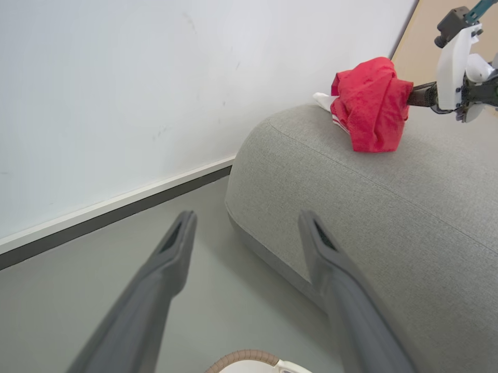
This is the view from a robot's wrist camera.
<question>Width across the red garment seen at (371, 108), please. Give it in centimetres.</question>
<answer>Best guess: 10 cm.</answer>
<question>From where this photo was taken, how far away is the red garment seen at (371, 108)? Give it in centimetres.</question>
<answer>It's about 36 cm away.</answer>
